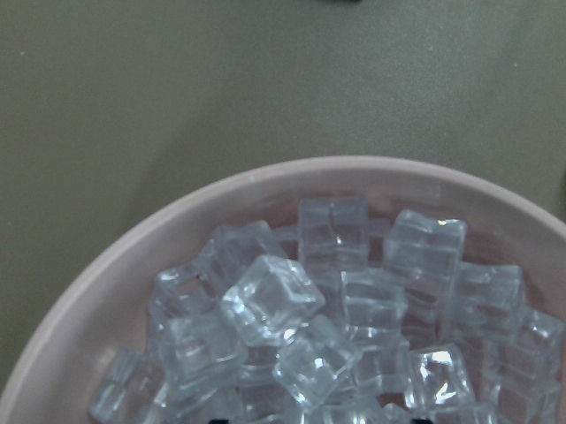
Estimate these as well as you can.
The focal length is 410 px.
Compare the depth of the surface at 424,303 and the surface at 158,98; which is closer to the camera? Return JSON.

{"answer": "surface at 424,303"}

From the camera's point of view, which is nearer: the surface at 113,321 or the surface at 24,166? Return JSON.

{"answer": "surface at 113,321"}

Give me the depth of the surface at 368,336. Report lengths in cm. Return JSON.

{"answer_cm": 15.0}

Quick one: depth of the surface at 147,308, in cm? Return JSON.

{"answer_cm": 14.2}

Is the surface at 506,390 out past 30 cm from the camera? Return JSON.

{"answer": false}

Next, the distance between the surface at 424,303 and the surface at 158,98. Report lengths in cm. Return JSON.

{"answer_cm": 15.9}

